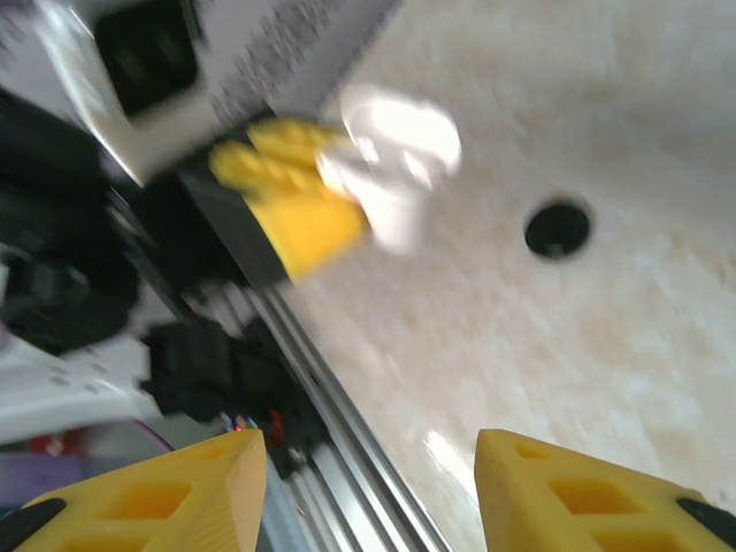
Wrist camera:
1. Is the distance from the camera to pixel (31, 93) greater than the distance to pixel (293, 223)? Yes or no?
yes
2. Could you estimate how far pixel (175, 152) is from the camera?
195 millimeters
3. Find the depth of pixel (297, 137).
186 millimeters
